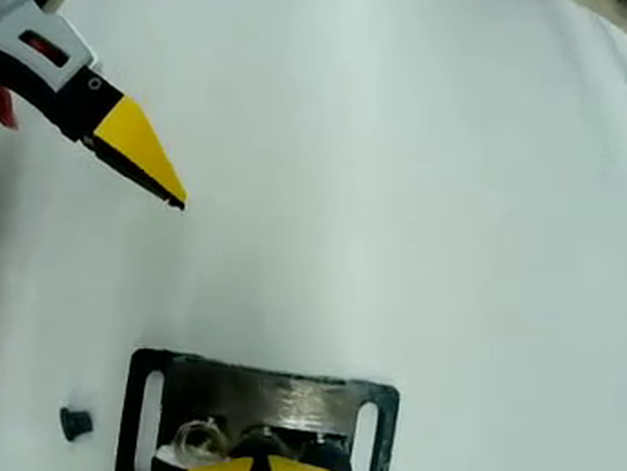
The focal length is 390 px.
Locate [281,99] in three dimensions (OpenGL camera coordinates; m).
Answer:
(-0.018, 0.088, -0.240)

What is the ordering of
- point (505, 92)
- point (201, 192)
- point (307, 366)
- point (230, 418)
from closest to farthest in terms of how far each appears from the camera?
1. point (230, 418)
2. point (307, 366)
3. point (201, 192)
4. point (505, 92)

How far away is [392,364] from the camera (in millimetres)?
188

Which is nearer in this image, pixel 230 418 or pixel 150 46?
pixel 230 418

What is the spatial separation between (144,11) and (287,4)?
11.9 centimetres

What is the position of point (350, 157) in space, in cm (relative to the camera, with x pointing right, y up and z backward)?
(2.3, 4.6, -22.9)

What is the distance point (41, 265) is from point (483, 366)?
0.261 meters

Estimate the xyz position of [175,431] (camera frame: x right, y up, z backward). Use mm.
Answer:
(-52, -76, -129)

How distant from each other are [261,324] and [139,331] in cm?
6.4

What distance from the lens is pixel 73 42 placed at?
116 mm

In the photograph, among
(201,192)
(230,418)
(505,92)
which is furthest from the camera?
(505,92)

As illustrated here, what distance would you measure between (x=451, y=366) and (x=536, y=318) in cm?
6.9

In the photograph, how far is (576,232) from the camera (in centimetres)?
23.4

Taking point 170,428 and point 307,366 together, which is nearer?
point 170,428

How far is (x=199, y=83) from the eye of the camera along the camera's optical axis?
0.239 metres

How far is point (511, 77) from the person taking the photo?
281mm

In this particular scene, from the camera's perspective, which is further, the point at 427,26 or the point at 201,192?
the point at 427,26

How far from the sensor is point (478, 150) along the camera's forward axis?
0.801ft

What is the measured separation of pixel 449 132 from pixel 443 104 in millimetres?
24

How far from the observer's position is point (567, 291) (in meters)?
0.217

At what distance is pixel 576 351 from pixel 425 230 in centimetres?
13.4

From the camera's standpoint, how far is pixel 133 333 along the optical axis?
0.178 meters

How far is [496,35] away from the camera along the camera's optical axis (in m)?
0.302
